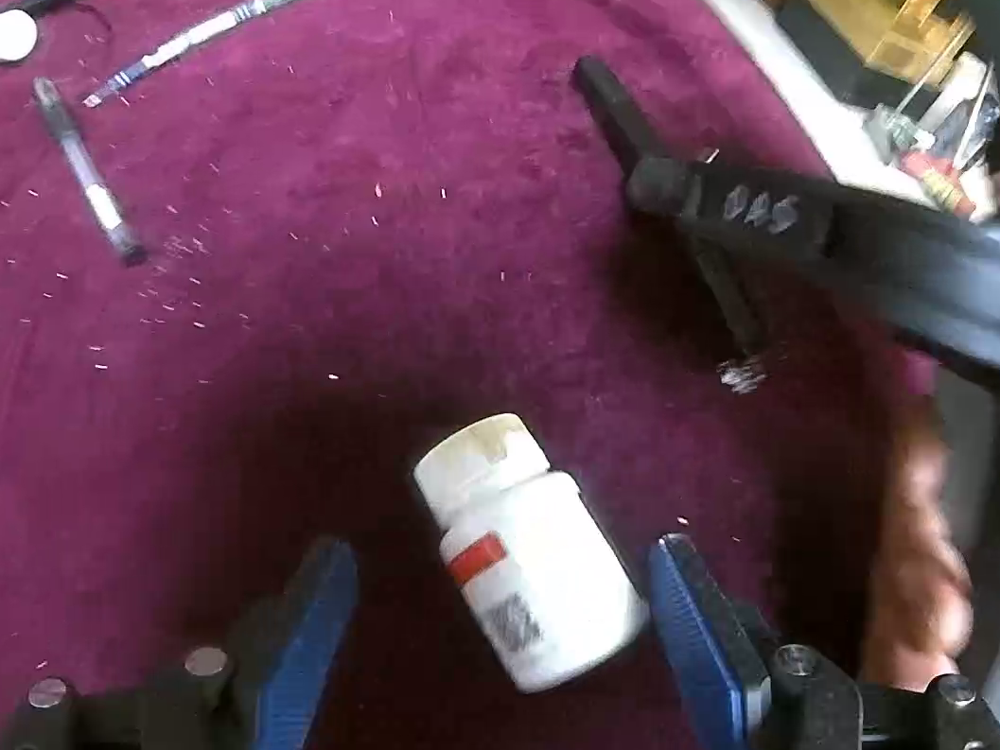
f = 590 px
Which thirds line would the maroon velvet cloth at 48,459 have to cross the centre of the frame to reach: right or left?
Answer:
right
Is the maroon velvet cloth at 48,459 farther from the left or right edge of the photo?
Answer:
right
